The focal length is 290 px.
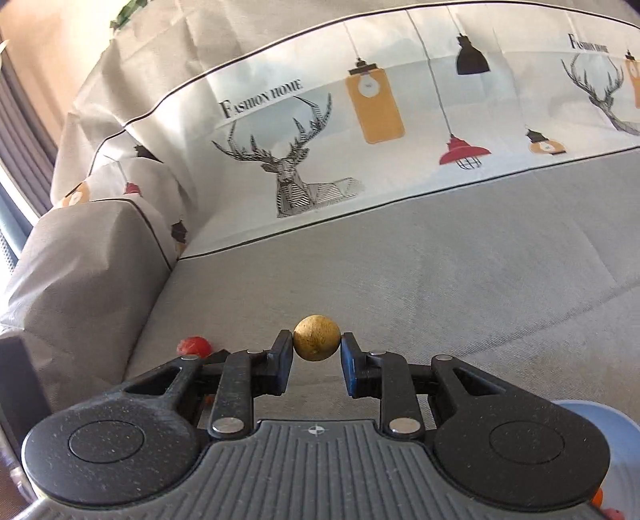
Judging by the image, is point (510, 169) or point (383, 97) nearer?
point (510, 169)

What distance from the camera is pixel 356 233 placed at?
334mm

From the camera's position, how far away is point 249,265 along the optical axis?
0.359 metres

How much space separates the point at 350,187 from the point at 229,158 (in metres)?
0.200

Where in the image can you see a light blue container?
(616, 452)

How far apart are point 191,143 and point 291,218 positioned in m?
0.212

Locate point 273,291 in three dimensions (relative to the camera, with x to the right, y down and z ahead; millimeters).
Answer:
(-45, 24, 317)

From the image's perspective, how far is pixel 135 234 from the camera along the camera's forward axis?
31.2cm

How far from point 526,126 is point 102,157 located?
71.5cm

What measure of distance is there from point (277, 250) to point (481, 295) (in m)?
0.235

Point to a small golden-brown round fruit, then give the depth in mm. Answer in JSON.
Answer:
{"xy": [317, 339], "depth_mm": 130}

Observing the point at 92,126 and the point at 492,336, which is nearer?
the point at 492,336

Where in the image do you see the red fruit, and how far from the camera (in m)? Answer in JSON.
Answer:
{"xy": [193, 346], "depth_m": 0.264}

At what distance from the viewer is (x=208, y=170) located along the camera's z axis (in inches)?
17.54

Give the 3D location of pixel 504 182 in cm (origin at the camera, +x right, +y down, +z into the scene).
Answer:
(23.0, -10.5, 30.5)

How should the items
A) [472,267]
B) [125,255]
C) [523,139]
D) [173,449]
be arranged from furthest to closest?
[523,139] → [125,255] → [472,267] → [173,449]

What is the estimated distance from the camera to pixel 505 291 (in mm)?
220

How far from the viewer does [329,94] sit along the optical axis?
382 millimetres

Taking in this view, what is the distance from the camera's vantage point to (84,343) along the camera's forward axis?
228 mm

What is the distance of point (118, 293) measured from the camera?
11.01 inches
